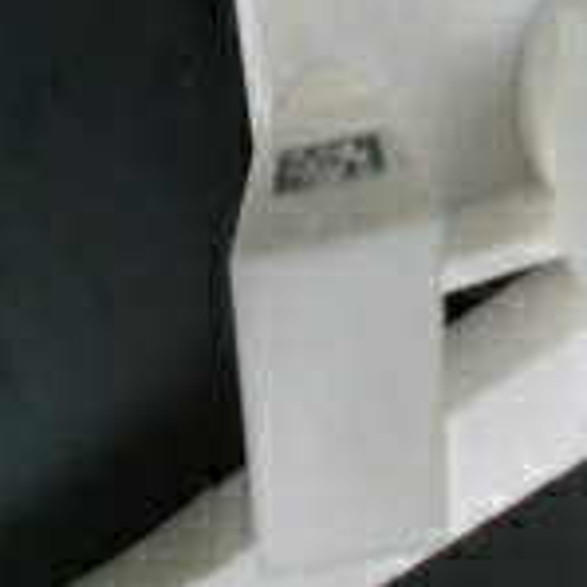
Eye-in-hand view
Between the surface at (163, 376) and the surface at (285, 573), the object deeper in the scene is the surface at (163, 376).
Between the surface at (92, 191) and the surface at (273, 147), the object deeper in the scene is the surface at (92, 191).
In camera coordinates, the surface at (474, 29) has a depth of 0.168 meters.
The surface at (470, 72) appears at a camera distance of 0.170 meters.
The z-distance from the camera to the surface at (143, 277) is 0.184 meters.
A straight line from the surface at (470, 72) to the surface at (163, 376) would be 0.102 meters long.
